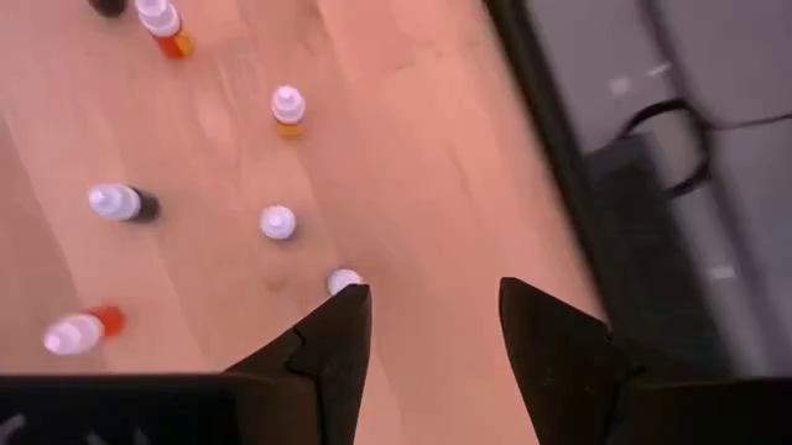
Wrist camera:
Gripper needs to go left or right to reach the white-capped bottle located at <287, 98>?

Left

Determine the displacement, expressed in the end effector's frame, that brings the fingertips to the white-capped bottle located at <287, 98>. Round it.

7 centimetres to the left, then 4 centimetres up, then 12 centimetres forward

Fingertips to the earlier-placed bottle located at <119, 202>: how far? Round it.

Roughly 16 centimetres

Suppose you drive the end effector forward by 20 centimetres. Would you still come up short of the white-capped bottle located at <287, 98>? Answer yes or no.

No

